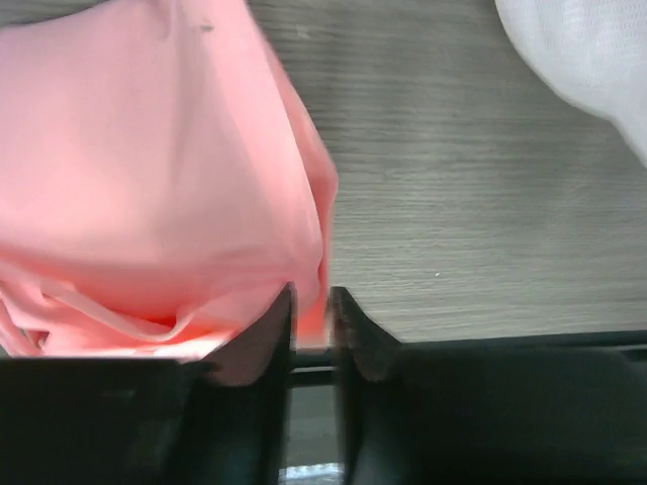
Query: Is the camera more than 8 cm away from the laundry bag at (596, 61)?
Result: Yes
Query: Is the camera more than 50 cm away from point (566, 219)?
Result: No
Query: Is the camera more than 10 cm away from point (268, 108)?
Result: Yes
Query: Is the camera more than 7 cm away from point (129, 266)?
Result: Yes
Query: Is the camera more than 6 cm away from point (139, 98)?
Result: Yes
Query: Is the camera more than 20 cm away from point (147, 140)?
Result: No
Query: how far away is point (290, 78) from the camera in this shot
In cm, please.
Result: 15.2
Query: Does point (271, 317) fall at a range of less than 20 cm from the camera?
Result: Yes
